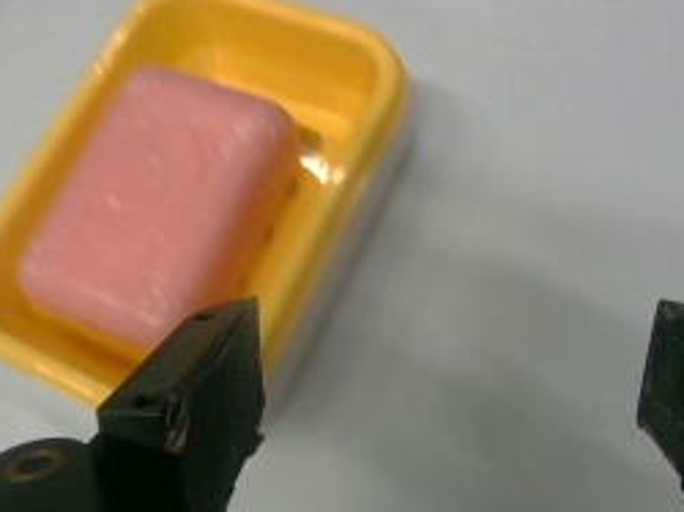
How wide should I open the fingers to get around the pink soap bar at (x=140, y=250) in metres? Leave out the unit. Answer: 0.055
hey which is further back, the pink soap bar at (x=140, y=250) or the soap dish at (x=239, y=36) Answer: soap dish
